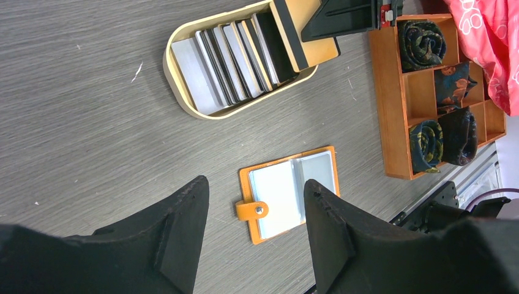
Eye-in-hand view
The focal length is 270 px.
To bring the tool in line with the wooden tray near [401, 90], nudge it right.
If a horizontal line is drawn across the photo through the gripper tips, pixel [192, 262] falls below it.
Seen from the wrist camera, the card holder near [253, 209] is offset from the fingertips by 0.5 cm to the left.
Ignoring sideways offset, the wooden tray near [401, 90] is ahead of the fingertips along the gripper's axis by 25.0 cm.
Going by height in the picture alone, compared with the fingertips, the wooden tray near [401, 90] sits higher.
